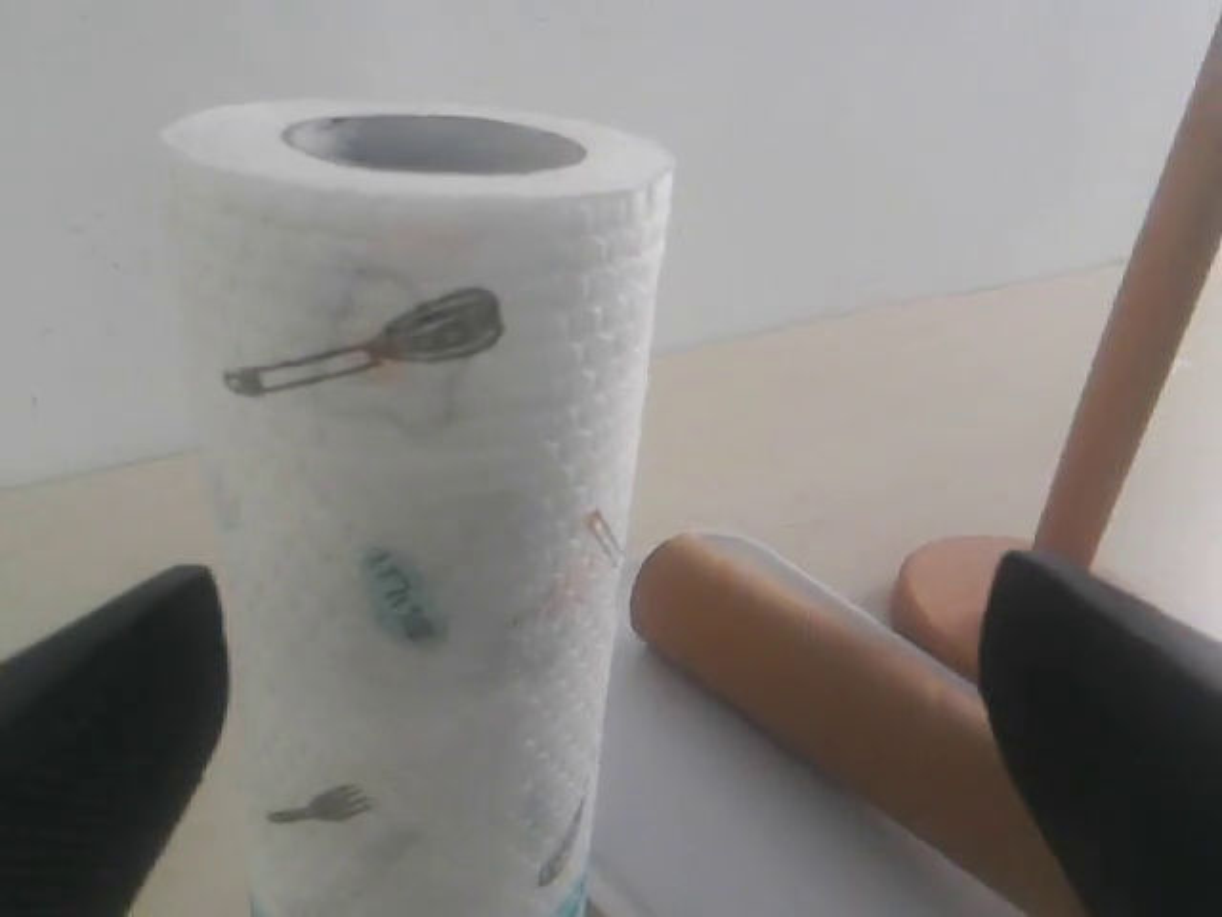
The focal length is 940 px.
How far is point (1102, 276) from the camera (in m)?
1.08
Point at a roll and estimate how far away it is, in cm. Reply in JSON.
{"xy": [417, 287], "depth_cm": 13.2}
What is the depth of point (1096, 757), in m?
0.10
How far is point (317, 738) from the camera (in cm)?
17.0
